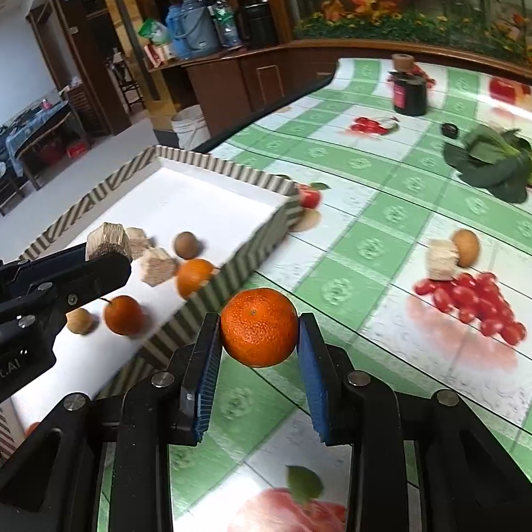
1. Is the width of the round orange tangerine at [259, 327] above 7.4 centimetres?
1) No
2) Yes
1)
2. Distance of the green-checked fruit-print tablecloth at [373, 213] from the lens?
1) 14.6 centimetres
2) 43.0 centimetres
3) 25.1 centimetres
3)
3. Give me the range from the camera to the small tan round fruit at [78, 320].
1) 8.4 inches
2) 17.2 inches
1)
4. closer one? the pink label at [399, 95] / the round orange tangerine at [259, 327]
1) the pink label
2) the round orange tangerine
2)
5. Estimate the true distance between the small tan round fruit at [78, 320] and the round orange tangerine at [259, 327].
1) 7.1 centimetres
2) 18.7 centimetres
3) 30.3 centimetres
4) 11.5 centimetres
2)
